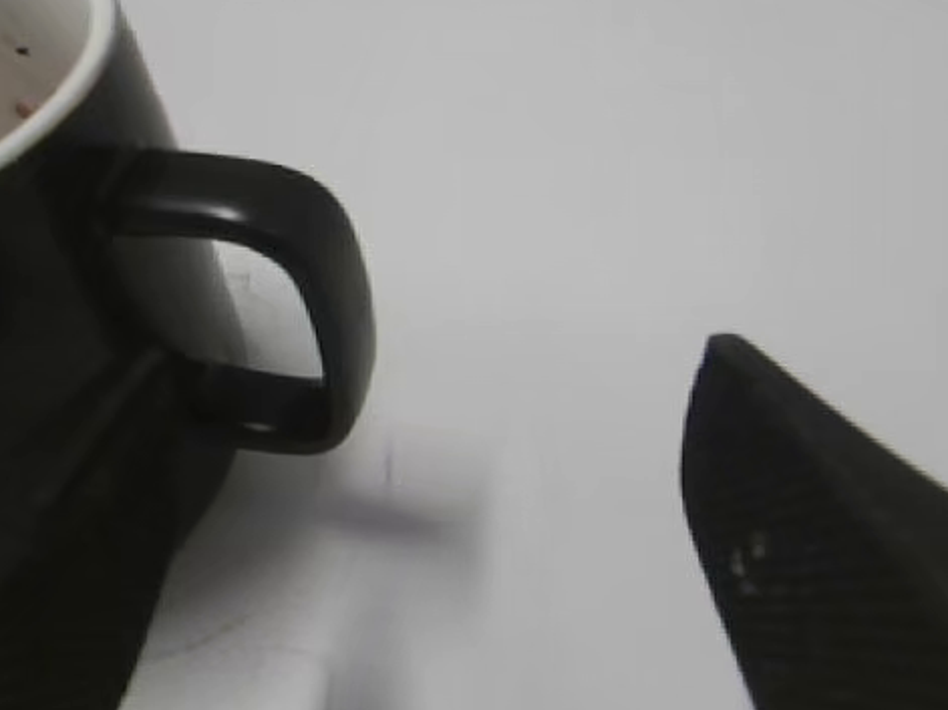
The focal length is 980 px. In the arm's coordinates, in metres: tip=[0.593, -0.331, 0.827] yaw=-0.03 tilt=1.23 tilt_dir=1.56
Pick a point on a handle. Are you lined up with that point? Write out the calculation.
Handle: at (262, 206)
Going straight down, the gripper lands at: (454, 626)
Offset right in the image ~ -0.021 m
Offset up in the image ~ 0.025 m
Image right, in the arm's axes = (cos(yaw), sin(yaw)) = (cos(-0.03), sin(-0.03)) = (1.000, -0.030)
Image up, in the arm's axes = (-sin(yaw), cos(yaw)) = (0.030, 1.000)
Move = offset right * image right + offset up * image up = -0.021 * (1.000, -0.030) + 0.025 * (0.030, 1.000) = (-0.020, 0.026) m
Target = tip + move = (0.593, -0.331) + (-0.020, 0.026) = (0.573, -0.305) m
Length of the move = sqrt((-0.020)**2 + 0.026**2) = 0.033 m
Lined up (within 0.02 m)? 0.033 >= 0.02, so no
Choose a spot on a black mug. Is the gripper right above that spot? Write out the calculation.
Black mug: at (7, 220)
Going straight down, the gripper lands at: (454, 626)
Offset right in the image ~ -0.048 m
Offset up in the image ~ 0.016 m
Image right, in the arm's axes = (cos(yaw), sin(yaw)) = (cos(-0.03), sin(-0.03)) = (1.000, -0.030)
Image up, in the arm's axes = (-sin(yaw), cos(yaw)) = (0.030, 1.000)
Move = offset right * image right + offset up * image up = -0.048 * (1.000, -0.030) + 0.016 * (0.030, 1.000) = (-0.048, 0.017) m
Target = tip + move = (0.593, -0.331) + (-0.048, 0.017) = (0.545, -0.314) m
Length of the move = sqrt((-0.048)**2 + 0.017**2) = 0.051 m
Lined up (within 0.02 m)? 0.051 >= 0.02, so no
